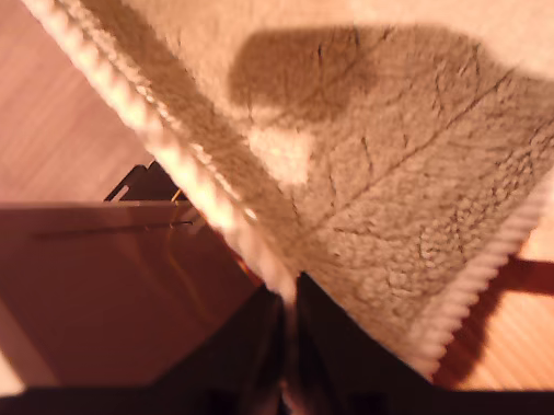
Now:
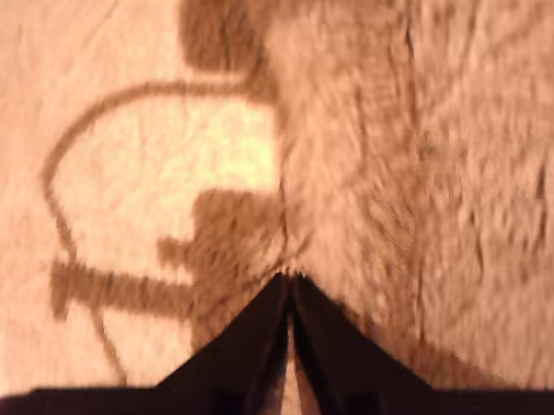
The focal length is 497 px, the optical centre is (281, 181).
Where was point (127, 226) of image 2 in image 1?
out of view
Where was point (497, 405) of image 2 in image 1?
on the gripper
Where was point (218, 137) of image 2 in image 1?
out of view
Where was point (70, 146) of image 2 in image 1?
out of view
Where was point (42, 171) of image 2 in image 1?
out of view
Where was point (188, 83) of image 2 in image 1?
out of view
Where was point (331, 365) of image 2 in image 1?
on the gripper
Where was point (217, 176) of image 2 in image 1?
out of view
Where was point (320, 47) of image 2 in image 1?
out of view
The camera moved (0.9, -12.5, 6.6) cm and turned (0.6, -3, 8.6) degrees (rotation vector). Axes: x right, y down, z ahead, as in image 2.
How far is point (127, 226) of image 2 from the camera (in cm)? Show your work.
In image 1: out of view, so can't triangulate
Depth by eye: about 14.6 cm
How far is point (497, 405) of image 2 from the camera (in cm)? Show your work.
In image 1: it moves with the camera, so can't triangulate
Depth by eye: about 5.5 cm
